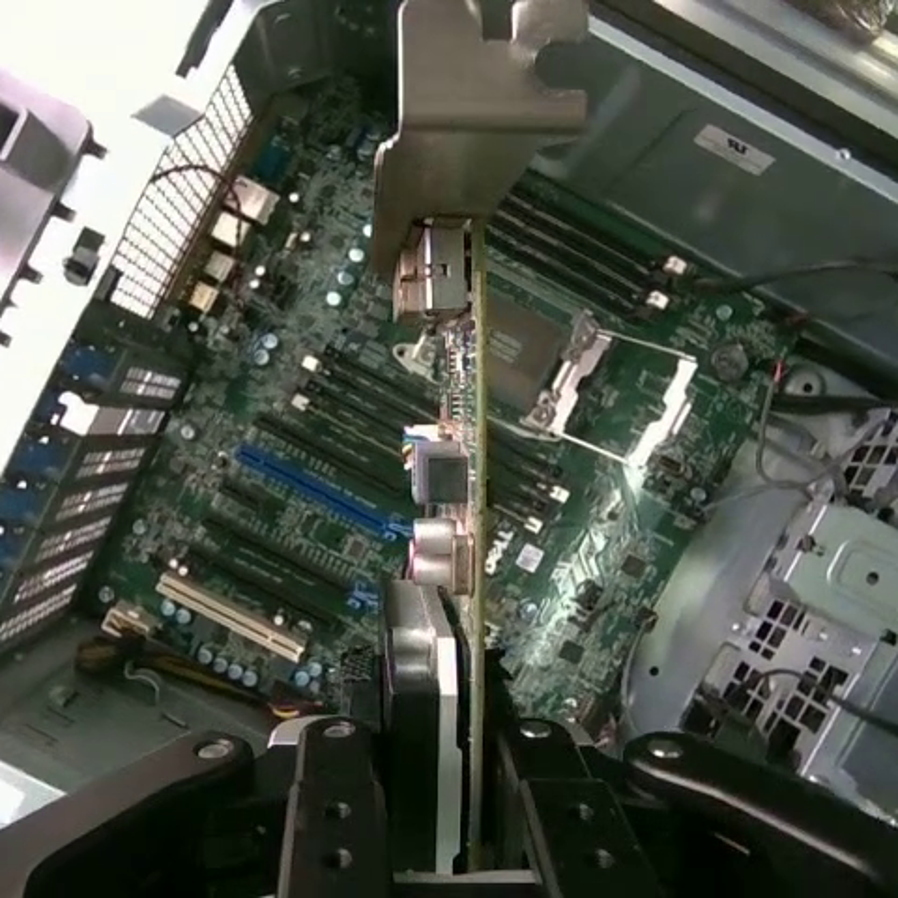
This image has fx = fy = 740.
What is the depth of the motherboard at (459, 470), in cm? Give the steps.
Physical span ≈ 30.7 cm
Endpoints: (160, 322), (671, 575)
Apparent span = sqrt((671 - 160)^2 + (575 - 322)^2) = 570 px
Distance = focal length * physical span / apparent span = 740 * 30.7 / 570 = 39.9 cm
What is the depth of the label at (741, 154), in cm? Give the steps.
Physical span ≈ 3.0 cm
Endpoints: (701, 132), (766, 168)
Apparent span = sqrt((766 - 701)^2 + (168 - 132)^2) = 74 px
Distance = focal length * physical span / apparent span = 740 * 3.0 / 74 = 30.0 cm
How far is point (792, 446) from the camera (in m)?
0.420
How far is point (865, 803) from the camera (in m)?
0.327
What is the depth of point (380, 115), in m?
0.395
